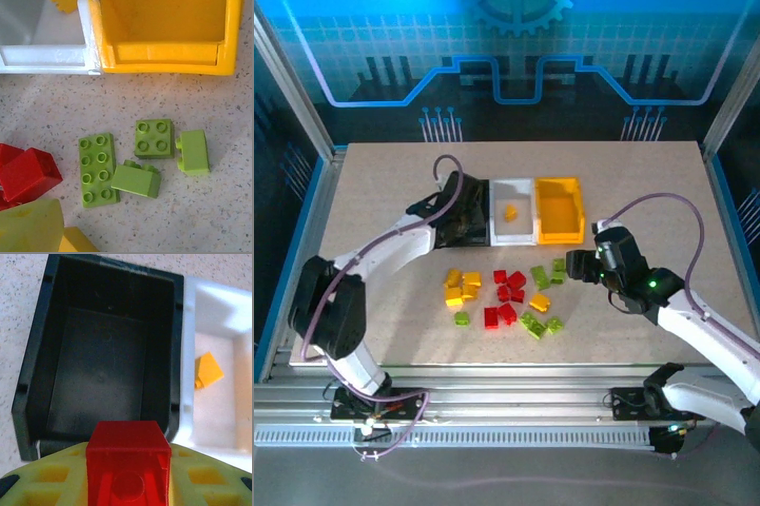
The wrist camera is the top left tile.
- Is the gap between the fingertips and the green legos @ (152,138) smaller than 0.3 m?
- yes
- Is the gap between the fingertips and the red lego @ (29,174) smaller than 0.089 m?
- no
